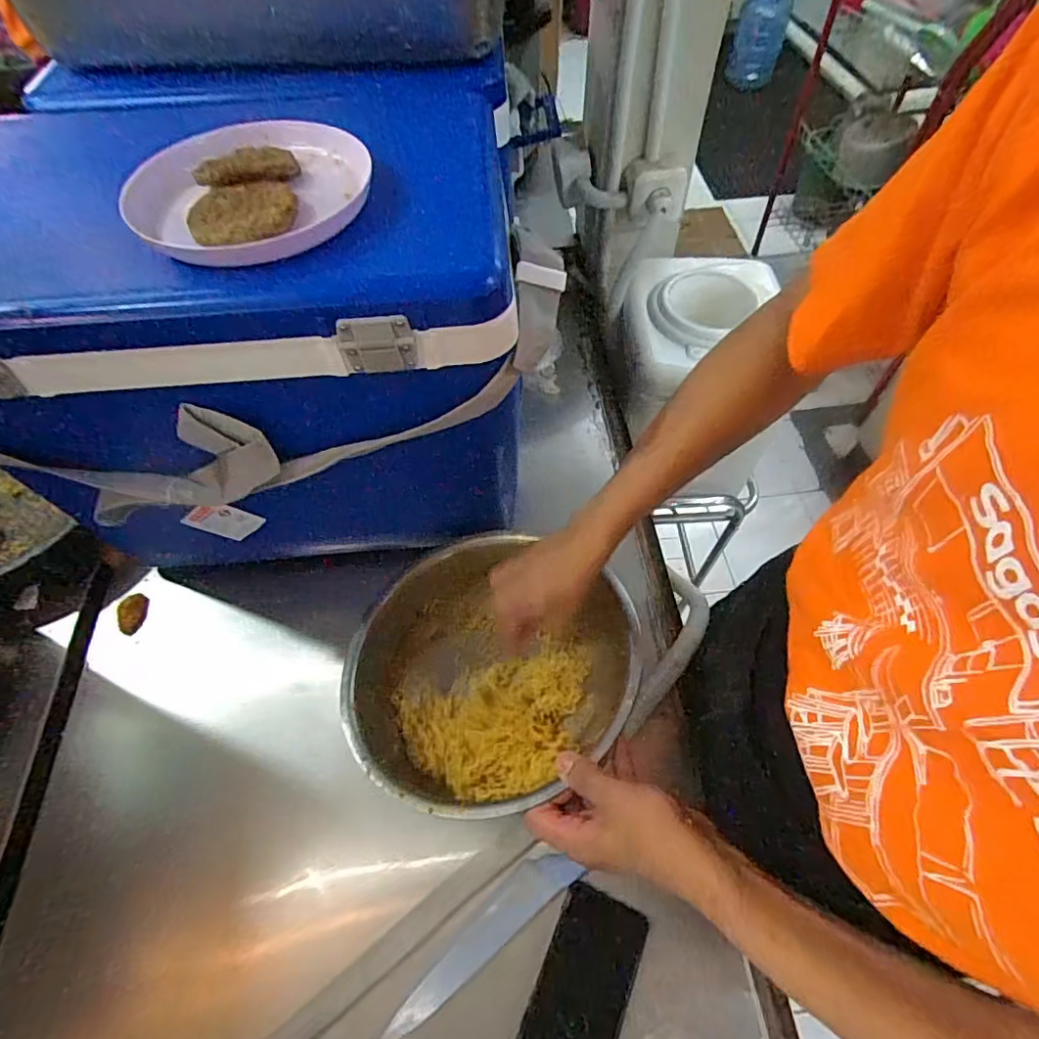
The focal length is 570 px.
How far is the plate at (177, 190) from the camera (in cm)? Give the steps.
Edges: (118, 212), (372, 175)
True size ≈ 19.7 cm
Size in pixels = √((372 - 118)² + (212 - 175)²) = 257 px
Depth = focal length · true size / size in pixels = 570 · 19.7 / 257 = 43.7 cm
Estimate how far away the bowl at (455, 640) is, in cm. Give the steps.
Edges: (340, 679), (641, 679)
True size ≈ 29.8 cm
Size in pixels = 641 - 340 = 301 px
Depth = focal length · true size / size in pixels = 570 · 29.8 / 301 = 56.4 cm
